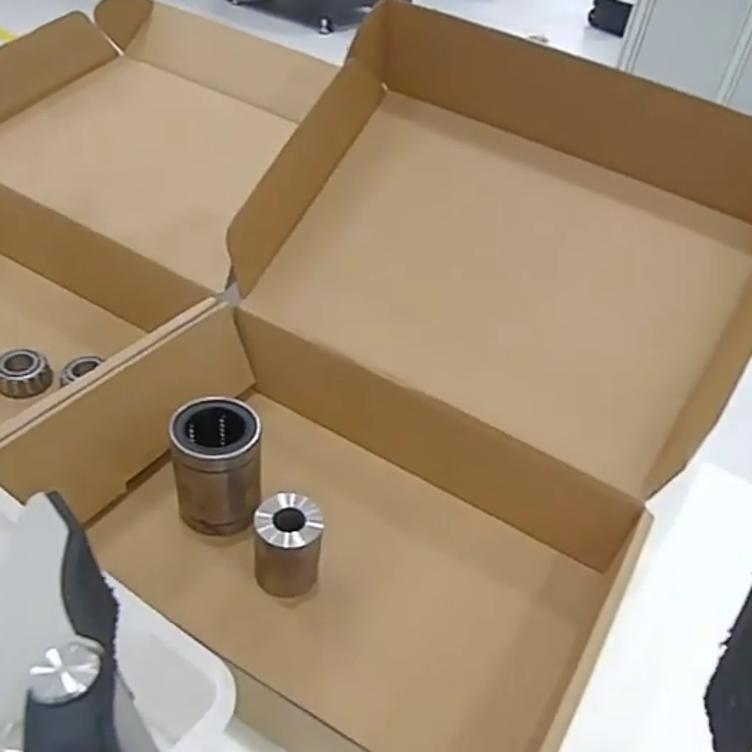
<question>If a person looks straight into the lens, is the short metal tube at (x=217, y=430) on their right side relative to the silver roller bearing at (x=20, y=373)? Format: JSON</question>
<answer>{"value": "no"}</answer>
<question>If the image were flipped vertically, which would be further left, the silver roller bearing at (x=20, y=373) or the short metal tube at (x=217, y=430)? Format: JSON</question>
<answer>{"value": "the silver roller bearing"}</answer>
